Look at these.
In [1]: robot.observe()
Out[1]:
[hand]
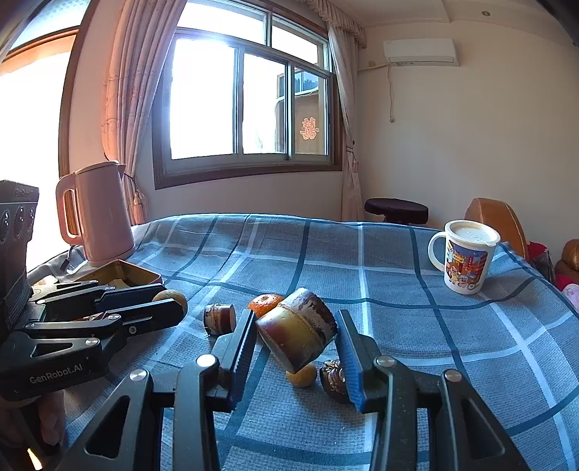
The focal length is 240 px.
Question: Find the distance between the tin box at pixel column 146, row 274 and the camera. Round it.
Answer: 0.3 metres.

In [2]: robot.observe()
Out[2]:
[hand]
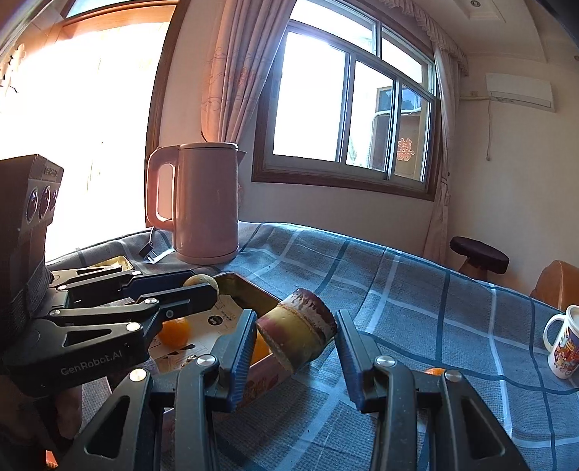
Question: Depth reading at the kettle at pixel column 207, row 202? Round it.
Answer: 0.4 metres.

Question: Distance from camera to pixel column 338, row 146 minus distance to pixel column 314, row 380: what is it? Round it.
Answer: 1.3 metres.

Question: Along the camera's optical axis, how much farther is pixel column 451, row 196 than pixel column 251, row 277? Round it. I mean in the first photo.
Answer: 1.5 metres.

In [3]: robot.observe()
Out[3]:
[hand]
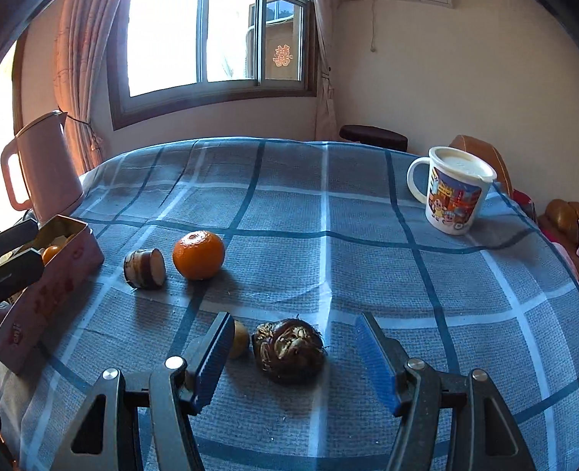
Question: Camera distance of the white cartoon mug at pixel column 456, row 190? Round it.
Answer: 0.2 metres.

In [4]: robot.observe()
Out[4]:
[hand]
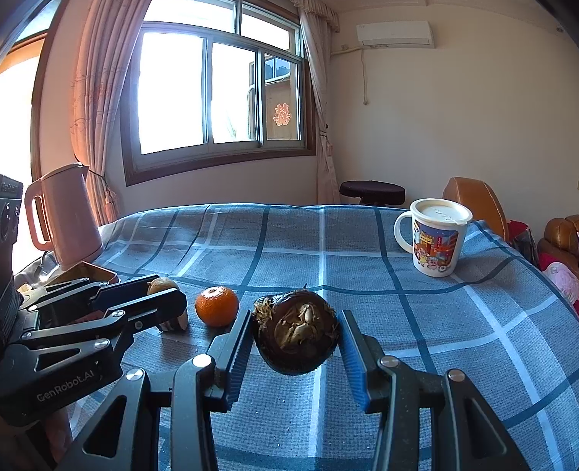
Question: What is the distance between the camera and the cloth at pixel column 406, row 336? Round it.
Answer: 0.2 metres.

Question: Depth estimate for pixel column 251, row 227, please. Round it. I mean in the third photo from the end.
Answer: 0.6 metres.

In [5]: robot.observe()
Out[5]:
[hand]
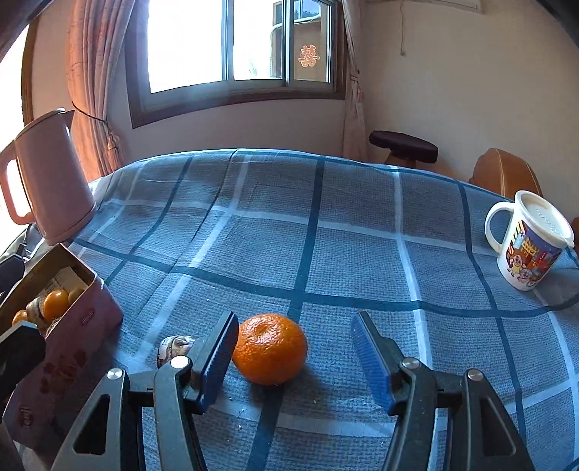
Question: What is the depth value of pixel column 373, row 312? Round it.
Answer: 0.2 metres.

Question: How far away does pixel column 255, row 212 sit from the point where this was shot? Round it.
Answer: 0.3 metres.

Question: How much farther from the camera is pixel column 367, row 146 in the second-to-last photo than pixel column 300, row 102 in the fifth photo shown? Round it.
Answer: 0.7 metres.

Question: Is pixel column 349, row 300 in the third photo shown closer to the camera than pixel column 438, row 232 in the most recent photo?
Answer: Yes.

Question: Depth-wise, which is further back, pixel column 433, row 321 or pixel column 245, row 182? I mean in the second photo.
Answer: Pixel column 245, row 182.

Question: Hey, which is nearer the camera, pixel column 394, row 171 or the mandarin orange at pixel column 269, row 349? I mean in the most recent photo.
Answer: The mandarin orange at pixel column 269, row 349.

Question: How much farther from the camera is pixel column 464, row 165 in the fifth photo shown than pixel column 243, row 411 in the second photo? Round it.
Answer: 1.5 metres.

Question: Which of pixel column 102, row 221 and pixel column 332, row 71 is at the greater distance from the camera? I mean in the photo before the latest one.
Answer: Pixel column 332, row 71.

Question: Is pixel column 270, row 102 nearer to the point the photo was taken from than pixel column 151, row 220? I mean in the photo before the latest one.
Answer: No.

